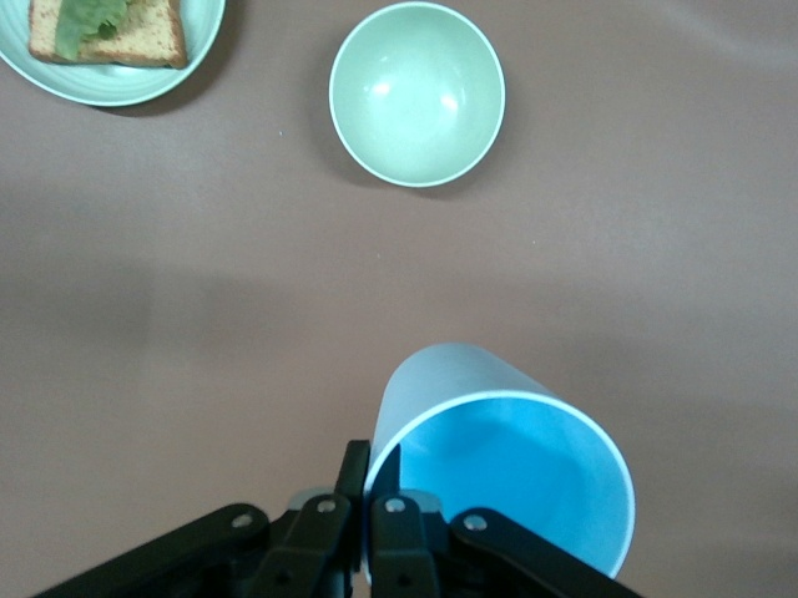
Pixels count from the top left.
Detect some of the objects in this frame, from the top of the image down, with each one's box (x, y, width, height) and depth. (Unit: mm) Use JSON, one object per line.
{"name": "bread slice", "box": [29, 0, 158, 69], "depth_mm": 373}
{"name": "mint green plate", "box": [0, 0, 226, 106], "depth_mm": 392}
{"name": "mint green bowl", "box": [329, 1, 176, 186], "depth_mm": 406}

